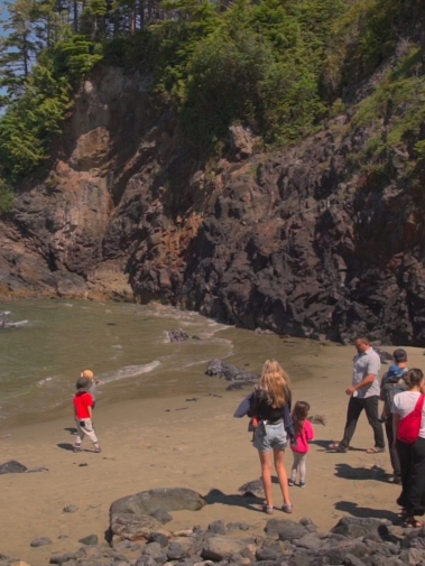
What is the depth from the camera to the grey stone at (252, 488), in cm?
721.5
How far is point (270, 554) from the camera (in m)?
5.428
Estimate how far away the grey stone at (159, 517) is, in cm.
656.6
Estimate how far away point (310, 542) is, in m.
5.656
